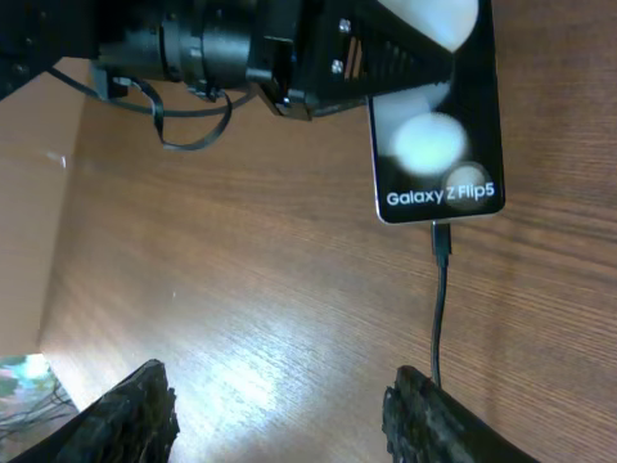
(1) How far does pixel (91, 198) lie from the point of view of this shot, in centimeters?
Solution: about 70.7 centimeters
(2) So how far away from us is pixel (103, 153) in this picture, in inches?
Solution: about 27.4 inches
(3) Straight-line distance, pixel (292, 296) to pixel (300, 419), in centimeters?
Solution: about 10.0 centimeters
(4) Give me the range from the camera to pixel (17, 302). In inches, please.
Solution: about 30.3 inches
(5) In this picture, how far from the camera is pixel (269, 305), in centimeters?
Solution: about 38.0 centimeters
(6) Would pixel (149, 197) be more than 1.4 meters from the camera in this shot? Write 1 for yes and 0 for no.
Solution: 0
